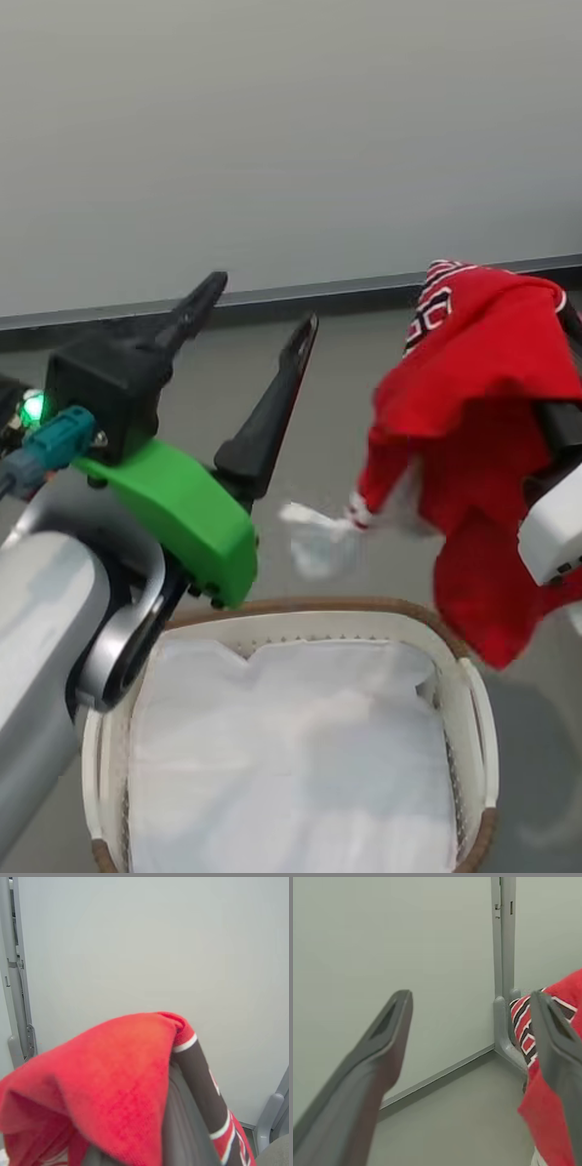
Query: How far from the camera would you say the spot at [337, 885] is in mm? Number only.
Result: 521
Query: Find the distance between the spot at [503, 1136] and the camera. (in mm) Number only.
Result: 749
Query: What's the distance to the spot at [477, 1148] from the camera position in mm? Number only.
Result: 731
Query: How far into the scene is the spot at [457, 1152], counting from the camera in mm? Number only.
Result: 730
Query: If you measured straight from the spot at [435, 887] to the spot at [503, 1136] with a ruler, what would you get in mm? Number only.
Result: 600
